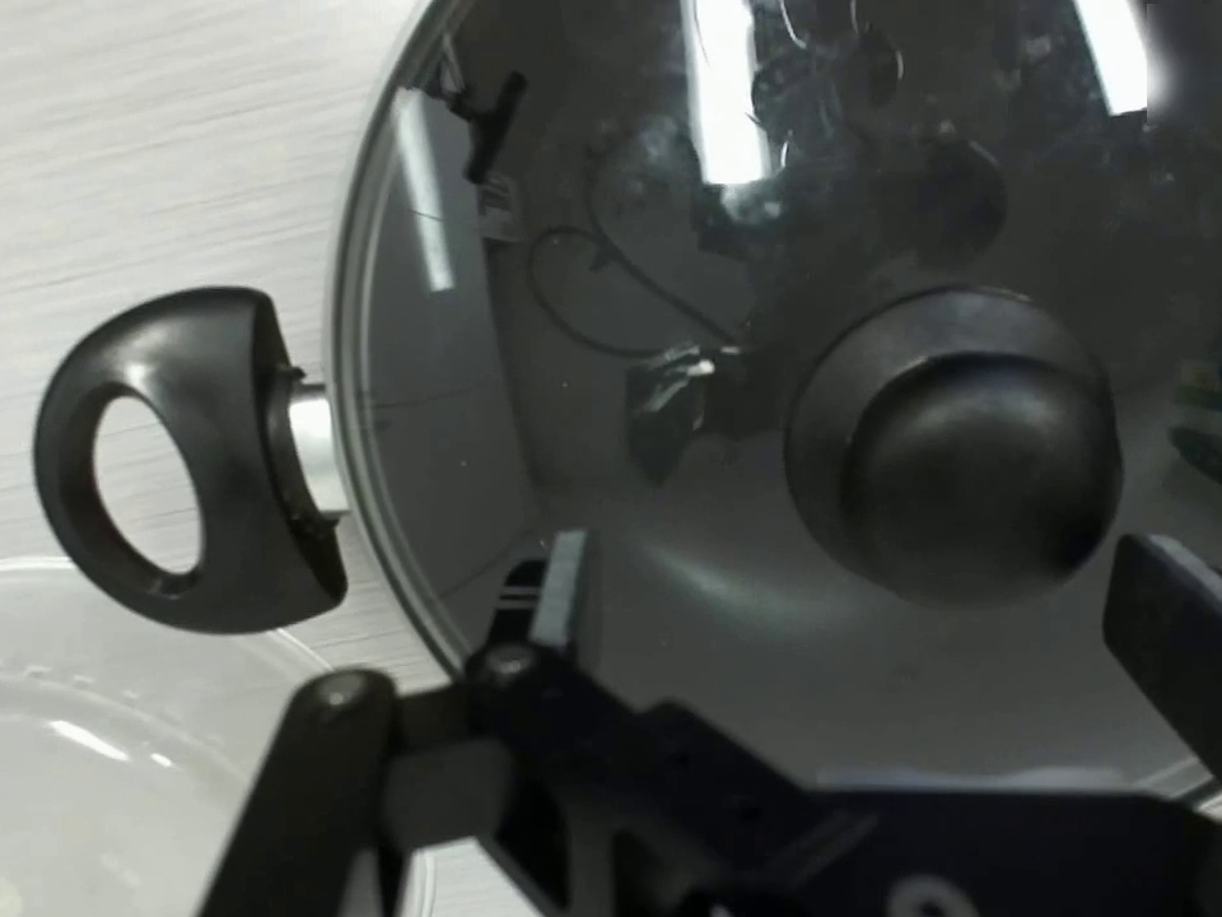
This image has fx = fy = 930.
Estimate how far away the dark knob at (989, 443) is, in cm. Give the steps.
Real size ≈ 5.5 cm
Edge pixels: (787, 476), (1115, 423)
Apparent size = √((1115 - 787)² + (476 - 423)²) = 332 px
Depth = focal length · real size / apparent size = 930 · 5.5 / 332 = 15.4 cm
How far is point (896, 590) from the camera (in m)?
0.162
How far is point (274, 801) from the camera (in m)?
0.091
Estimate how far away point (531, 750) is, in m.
0.102
